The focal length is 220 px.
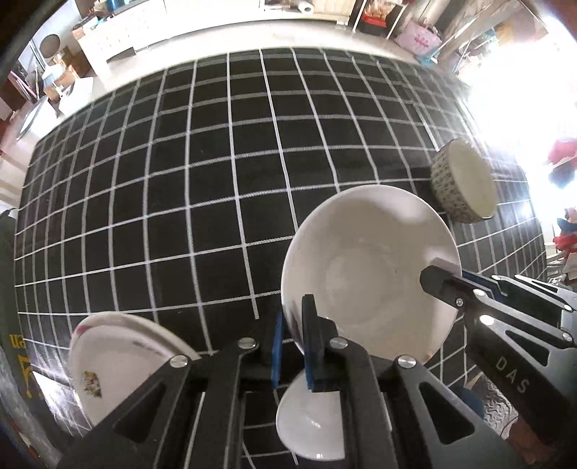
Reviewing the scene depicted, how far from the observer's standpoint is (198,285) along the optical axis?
0.627 ft

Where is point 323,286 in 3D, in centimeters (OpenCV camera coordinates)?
(2.1, 3.0, 14.5)

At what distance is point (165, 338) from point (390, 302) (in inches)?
7.14

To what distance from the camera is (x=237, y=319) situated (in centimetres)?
19.0

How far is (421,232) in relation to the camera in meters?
0.121

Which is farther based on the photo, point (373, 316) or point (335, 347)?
point (373, 316)

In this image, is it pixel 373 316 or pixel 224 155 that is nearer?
pixel 373 316

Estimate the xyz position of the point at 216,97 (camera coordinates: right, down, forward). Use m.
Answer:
(-0.098, -0.187, 0.229)

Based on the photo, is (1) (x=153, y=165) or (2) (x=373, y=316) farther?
(1) (x=153, y=165)

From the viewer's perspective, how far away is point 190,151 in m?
0.212

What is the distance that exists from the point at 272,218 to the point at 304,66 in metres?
0.251

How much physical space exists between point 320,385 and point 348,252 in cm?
9.6

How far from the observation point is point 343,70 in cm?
26.6

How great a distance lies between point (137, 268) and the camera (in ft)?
0.606

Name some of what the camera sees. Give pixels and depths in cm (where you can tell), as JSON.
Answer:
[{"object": "small white dish", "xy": [310, 426]}, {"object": "flower-printed plate", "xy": [108, 368]}, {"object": "large white bowl", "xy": [361, 274], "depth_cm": 14.6}, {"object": "black checked tablecloth", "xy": [180, 180], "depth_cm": 20.6}, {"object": "patterned bowl", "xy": [462, 183], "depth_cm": 19.5}]

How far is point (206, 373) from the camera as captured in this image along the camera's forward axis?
60 mm

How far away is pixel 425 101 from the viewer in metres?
0.282
